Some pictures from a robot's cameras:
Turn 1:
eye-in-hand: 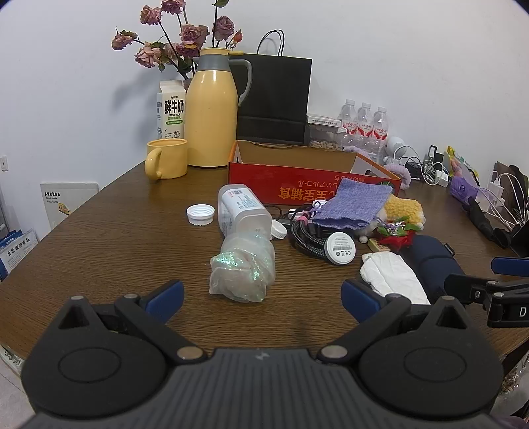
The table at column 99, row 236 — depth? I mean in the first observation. 29.5 cm.
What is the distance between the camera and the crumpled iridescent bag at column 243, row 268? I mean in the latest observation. 19.9 cm.
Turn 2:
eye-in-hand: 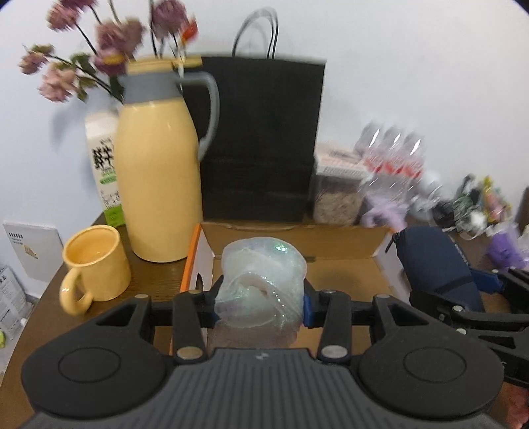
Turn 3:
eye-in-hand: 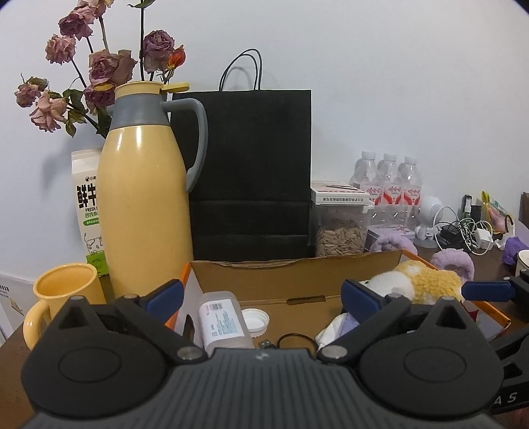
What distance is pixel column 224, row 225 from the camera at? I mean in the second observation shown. 37.3 cm.
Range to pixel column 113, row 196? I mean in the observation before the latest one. 42.1 cm.
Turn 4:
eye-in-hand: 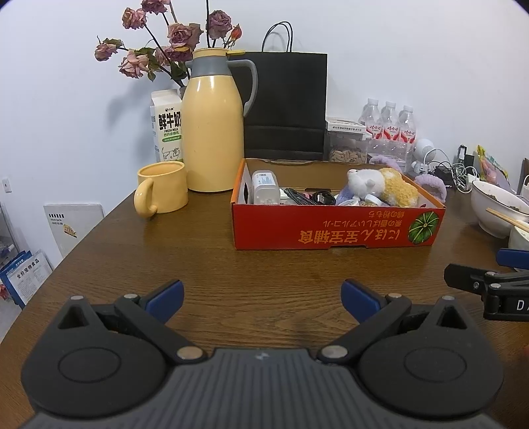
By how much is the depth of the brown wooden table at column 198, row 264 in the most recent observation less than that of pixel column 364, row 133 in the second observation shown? 22.0 cm.
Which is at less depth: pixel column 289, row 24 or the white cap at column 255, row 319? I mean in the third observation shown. The white cap at column 255, row 319.
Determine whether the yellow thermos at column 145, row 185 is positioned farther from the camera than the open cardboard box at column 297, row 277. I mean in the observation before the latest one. Nope.
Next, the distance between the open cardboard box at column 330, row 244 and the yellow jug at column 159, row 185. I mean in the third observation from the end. 29.1 cm.
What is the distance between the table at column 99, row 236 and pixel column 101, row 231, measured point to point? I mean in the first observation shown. 1.5 cm.
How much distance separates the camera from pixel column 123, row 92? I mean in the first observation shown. 73.2 cm.
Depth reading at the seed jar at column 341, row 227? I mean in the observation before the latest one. 44.9 cm.
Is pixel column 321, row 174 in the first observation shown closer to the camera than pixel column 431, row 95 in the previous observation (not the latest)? Yep.
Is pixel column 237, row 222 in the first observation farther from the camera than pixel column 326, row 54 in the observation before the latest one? Nope.
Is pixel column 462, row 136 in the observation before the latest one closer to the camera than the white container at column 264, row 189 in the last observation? Nope.
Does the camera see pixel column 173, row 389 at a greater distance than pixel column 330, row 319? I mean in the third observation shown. Nope.
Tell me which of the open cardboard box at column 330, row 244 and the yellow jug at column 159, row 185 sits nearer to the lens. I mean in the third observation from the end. The yellow jug.
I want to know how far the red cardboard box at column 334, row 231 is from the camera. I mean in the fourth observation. 32.5 cm.
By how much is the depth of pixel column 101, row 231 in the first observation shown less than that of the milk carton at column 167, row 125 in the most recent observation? 23.7 cm.
